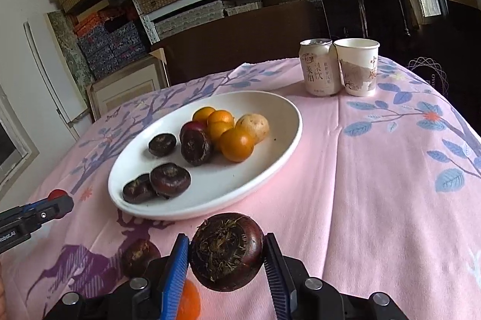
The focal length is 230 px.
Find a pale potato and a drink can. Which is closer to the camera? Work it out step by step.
Pale potato: pixel (255, 127), depth ~ 26.6 cm
Drink can: pixel (318, 67), depth ~ 30.9 cm
Depths: 26.6 < 30.9
Closer to the camera: pale potato
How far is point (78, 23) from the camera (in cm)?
110.6
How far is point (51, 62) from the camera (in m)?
1.04
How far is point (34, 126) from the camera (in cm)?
102.3
